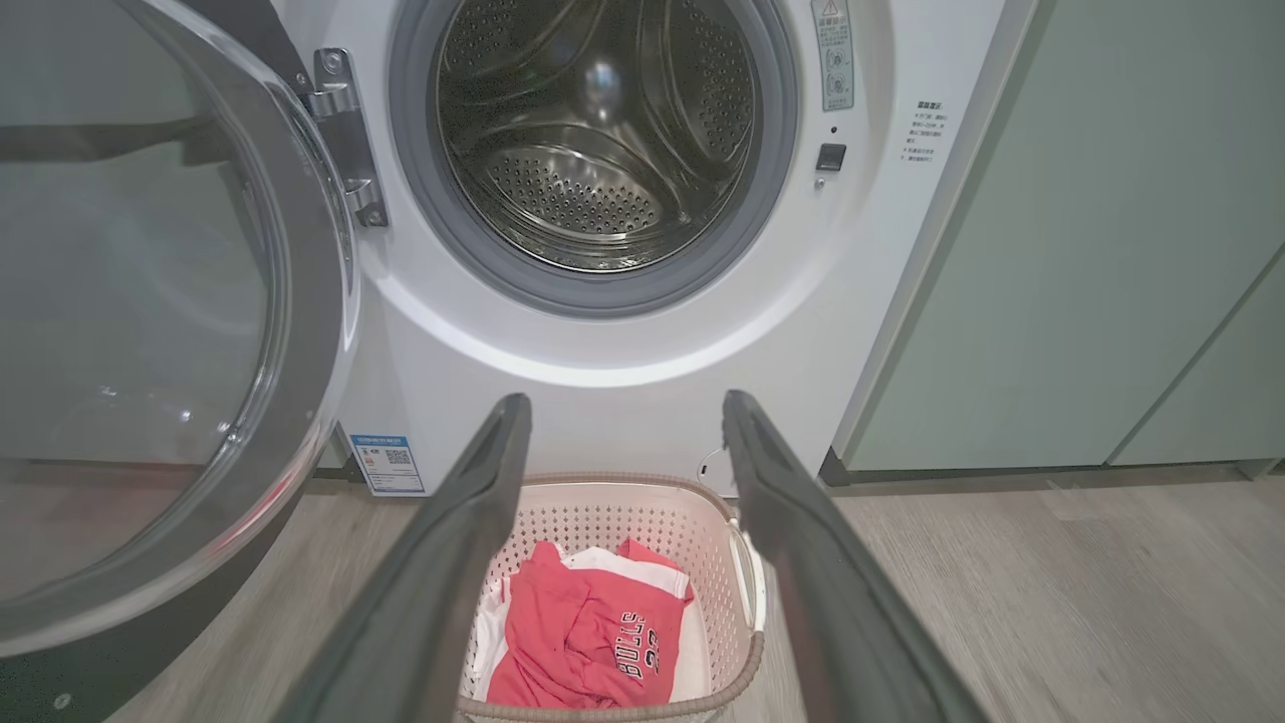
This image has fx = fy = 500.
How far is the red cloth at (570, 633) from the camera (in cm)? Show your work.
Real span ≈ 17.5 cm
Opposite edges: (507, 620), (676, 655)
Span in pixels = √((676 - 507)² + (655 - 620)²) = 173 px
Distance = focal length · real span / span in pixels = 500 · 17.5 / 173 = 50.6 cm
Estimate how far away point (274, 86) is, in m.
0.234
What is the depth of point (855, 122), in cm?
41.0
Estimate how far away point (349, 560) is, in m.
0.631
